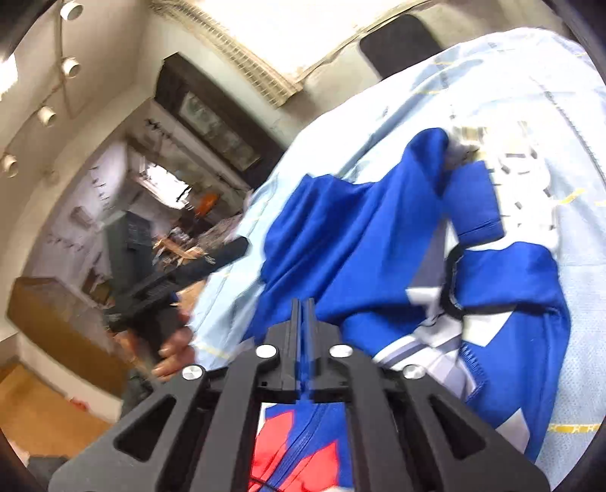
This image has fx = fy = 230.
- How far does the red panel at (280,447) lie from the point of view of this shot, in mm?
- around 138 mm
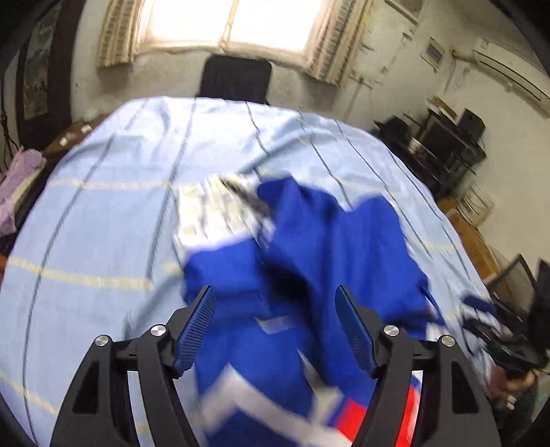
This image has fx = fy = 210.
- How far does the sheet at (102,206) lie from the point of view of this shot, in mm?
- around 211 mm
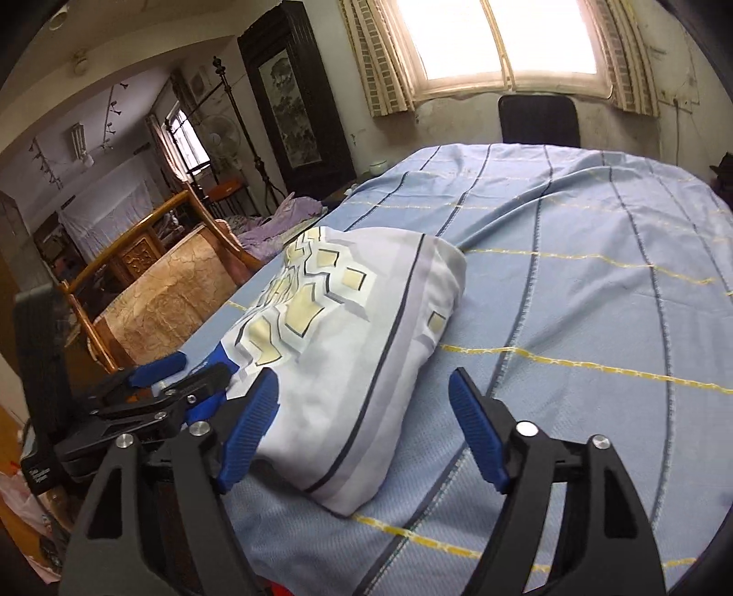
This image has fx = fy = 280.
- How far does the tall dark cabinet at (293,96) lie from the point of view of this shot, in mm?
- around 1434 mm
